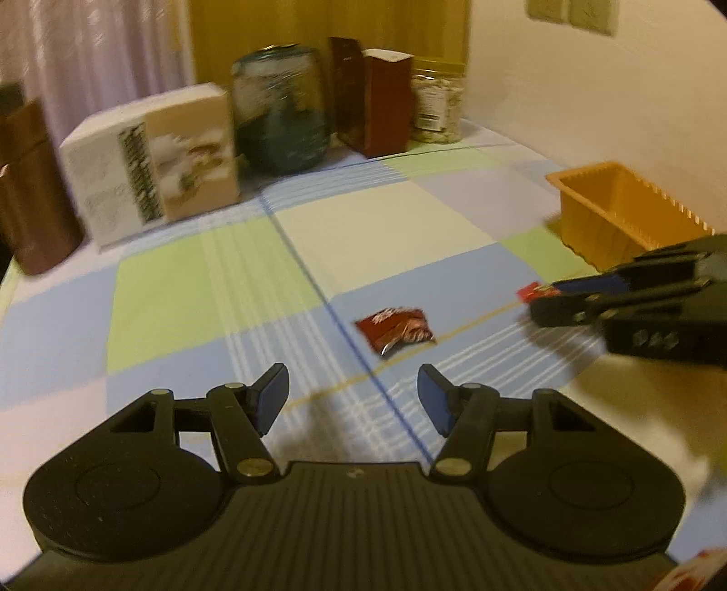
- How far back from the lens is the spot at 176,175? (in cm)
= 30.7
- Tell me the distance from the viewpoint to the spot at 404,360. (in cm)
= 21.2
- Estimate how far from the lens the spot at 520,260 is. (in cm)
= 28.3
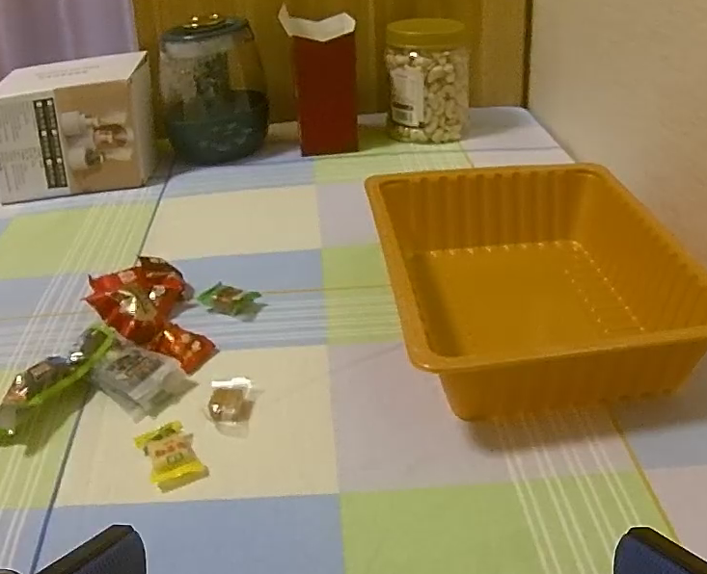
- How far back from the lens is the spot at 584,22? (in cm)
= 72.5
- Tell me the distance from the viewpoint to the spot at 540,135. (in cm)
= 86.2
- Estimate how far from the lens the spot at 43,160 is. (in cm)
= 76.9
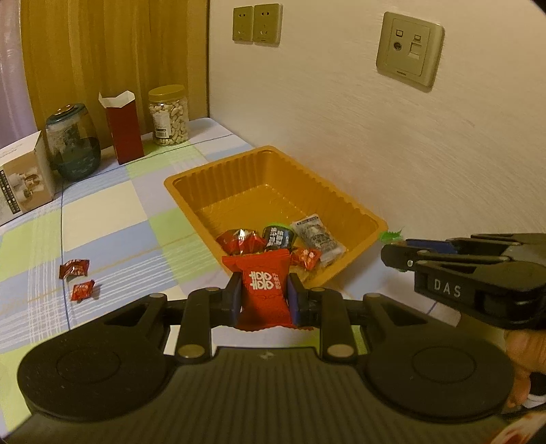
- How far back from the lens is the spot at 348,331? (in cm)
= 7.0
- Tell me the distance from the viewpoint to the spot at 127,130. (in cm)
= 48.5
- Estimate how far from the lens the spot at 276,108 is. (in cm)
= 48.7
